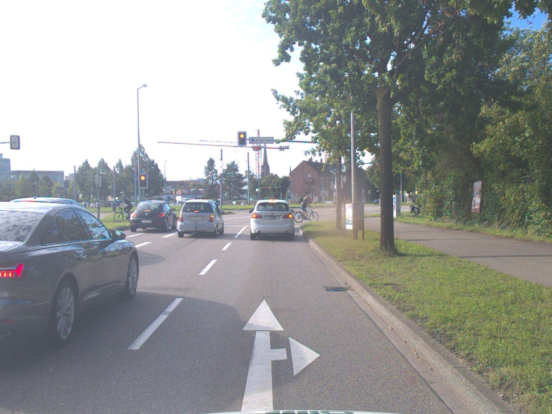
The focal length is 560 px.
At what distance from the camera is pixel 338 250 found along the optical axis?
15.4 m

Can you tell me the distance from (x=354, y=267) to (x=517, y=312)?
190 inches

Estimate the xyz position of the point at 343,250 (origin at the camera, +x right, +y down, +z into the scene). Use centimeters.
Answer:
(185, 115, 1533)

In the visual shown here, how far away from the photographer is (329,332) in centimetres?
668

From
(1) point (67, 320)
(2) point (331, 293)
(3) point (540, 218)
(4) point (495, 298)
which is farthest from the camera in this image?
(3) point (540, 218)

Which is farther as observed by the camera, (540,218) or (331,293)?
(540,218)

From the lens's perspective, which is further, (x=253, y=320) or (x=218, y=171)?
(x=218, y=171)

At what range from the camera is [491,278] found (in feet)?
32.8

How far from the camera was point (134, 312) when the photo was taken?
7.88 meters

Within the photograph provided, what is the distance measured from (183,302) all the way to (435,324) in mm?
4039

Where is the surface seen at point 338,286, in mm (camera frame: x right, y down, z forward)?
(1182, 1435, 10494)

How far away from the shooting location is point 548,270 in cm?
1059

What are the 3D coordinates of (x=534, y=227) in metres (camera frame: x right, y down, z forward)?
(7.82, 0.58, 16.77)

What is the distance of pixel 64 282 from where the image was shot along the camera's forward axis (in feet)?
19.6

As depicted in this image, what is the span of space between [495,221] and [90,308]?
1643 cm

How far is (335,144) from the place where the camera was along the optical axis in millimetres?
20648

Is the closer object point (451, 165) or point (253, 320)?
point (253, 320)

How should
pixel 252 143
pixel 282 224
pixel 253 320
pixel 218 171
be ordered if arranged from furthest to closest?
pixel 218 171, pixel 252 143, pixel 282 224, pixel 253 320

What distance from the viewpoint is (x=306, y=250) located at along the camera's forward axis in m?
17.8

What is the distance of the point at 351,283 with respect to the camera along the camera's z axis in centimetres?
1077

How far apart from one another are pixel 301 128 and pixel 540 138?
38.0 ft

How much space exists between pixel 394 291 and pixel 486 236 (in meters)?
10.9

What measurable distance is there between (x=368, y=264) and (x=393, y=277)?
189 centimetres
